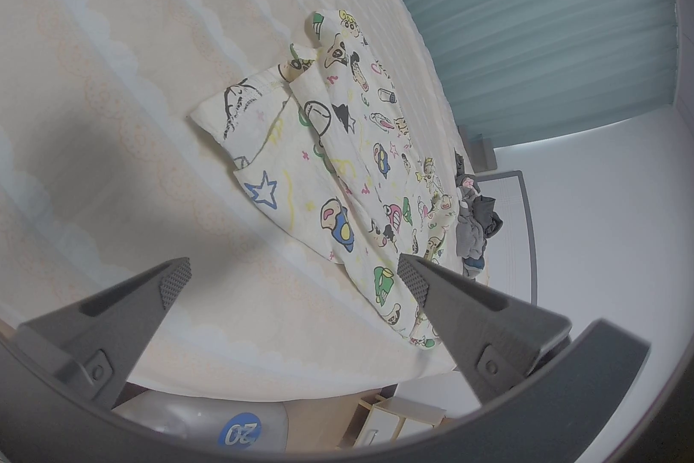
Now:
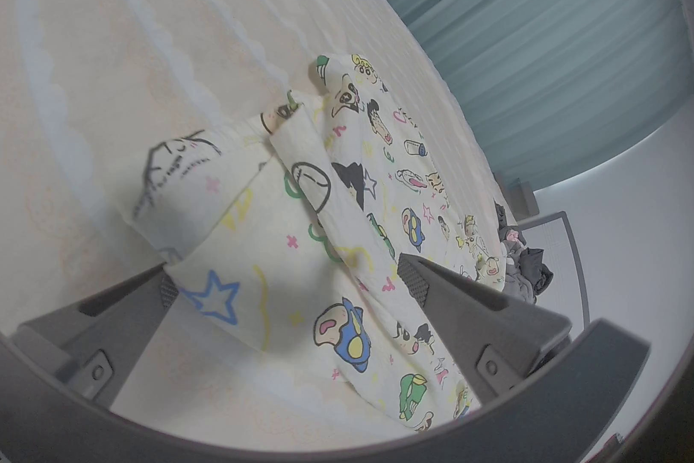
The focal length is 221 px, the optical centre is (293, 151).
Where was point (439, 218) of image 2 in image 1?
[402, 155]
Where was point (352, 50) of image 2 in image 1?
[339, 5]
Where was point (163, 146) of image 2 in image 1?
[230, 90]
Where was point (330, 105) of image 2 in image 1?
[323, 57]
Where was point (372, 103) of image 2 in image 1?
[354, 55]
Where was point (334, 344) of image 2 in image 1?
[332, 229]
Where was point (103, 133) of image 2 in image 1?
[167, 80]
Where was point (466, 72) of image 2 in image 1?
[442, 28]
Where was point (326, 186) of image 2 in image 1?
[328, 117]
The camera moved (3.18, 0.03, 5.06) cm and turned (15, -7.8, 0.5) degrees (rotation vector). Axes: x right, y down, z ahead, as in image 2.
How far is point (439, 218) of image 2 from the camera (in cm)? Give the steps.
In image 1: (402, 155)
Lens distortion: too large to triangulate
Estimated depth ≈ 25.9 cm
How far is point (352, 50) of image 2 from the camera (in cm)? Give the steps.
In image 1: (339, 5)
Lens distortion: too large to triangulate
Estimated depth ≈ 32.0 cm
